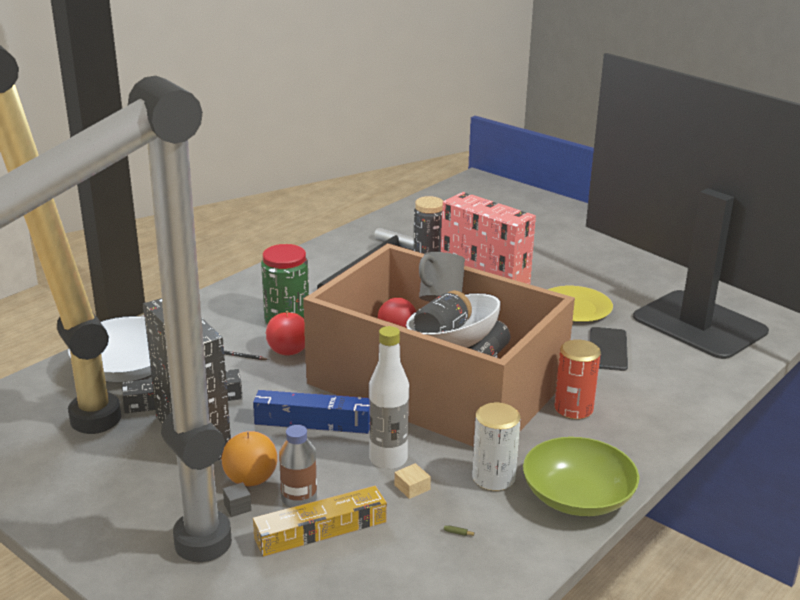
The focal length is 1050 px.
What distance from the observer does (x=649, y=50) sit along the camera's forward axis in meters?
4.462

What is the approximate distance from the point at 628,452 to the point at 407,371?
378 mm

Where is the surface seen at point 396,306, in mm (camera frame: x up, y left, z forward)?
(-11, 6, 1851)

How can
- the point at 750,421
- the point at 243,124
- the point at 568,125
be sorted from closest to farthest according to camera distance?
1. the point at 750,421
2. the point at 243,124
3. the point at 568,125

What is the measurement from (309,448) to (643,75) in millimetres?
969

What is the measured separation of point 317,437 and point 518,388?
0.336 meters

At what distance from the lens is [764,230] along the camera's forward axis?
1.872m

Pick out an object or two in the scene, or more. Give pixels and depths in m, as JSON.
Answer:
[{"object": "monitor", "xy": [700, 194], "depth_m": 1.918}, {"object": "bottle", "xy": [389, 404], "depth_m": 1.582}]

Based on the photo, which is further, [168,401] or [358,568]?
[168,401]

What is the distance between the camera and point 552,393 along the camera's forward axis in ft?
5.967

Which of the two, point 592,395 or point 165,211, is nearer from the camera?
point 165,211

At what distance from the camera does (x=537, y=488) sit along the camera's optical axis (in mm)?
1579

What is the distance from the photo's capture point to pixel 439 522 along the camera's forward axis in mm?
1530

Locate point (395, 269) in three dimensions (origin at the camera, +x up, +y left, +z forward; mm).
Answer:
(57, 8, 1960)

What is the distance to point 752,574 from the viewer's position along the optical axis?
262.4 centimetres

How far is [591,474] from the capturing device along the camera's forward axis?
1623 millimetres

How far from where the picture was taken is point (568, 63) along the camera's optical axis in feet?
16.214

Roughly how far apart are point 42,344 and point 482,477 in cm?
238.0
